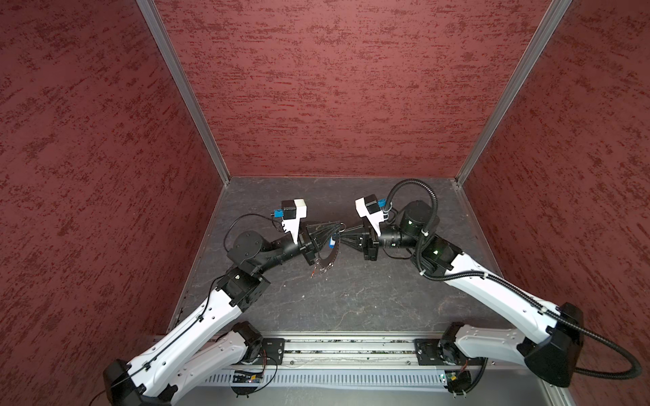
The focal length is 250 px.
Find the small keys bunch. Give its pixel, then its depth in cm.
(341, 262), 95.2 cm
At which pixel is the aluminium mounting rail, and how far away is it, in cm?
(318, 351), 77.0 cm
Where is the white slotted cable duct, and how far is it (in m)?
(238, 379), 0.735 m
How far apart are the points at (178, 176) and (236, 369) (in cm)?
67.1
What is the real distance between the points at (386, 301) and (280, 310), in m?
0.37
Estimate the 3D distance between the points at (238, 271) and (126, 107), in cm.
56.2
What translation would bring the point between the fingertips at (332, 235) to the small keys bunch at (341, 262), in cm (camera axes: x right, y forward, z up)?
3.5, 36.6, -15.5
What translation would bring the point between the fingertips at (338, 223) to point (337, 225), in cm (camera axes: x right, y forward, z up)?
-0.4, -0.3, -0.4
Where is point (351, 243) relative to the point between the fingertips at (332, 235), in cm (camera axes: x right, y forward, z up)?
4.4, 0.0, -1.9
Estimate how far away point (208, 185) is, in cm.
111.7
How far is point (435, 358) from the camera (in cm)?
74.2
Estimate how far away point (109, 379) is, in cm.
39.3
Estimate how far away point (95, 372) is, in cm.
58.3
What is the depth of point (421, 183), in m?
0.43
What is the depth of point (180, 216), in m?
0.91
